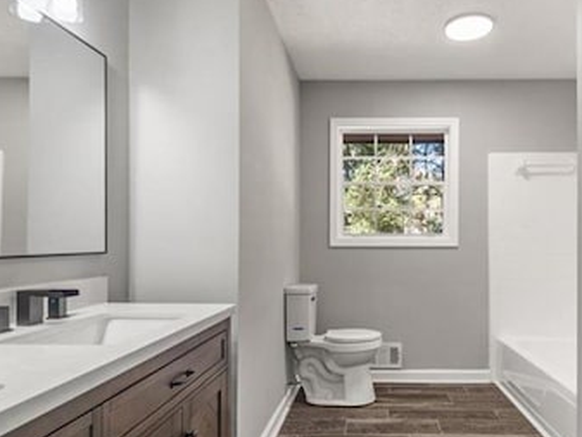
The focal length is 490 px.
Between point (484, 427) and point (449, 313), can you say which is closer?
point (484, 427)

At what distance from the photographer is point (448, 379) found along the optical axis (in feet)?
12.1

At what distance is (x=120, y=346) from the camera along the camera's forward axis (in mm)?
1094

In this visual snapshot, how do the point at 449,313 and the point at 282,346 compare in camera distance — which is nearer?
the point at 282,346

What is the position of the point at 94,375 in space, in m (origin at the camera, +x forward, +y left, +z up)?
(0.94, 0.35, -0.29)

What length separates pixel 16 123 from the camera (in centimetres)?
165

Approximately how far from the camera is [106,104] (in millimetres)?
2120

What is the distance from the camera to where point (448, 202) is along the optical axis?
153 inches

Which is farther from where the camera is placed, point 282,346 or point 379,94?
point 379,94

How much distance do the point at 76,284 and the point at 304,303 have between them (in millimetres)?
1693

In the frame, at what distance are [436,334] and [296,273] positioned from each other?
1.22 m

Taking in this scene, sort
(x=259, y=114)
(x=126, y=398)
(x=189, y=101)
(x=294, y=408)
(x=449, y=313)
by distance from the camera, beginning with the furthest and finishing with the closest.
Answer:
1. (x=449, y=313)
2. (x=294, y=408)
3. (x=259, y=114)
4. (x=189, y=101)
5. (x=126, y=398)

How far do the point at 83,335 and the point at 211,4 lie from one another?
145cm

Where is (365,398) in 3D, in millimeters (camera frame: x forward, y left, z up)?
(3219, -513, -1231)

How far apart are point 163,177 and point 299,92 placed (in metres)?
2.17

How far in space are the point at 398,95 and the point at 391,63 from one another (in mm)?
395

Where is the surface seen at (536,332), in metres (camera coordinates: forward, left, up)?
(3.62, -1.96, -0.91)

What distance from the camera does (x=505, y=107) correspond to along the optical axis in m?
3.85

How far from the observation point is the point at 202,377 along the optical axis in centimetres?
152

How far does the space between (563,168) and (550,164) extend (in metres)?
0.11

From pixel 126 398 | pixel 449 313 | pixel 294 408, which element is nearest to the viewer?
pixel 126 398

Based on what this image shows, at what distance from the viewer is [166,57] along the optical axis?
2.26m

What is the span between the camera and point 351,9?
2.90 meters
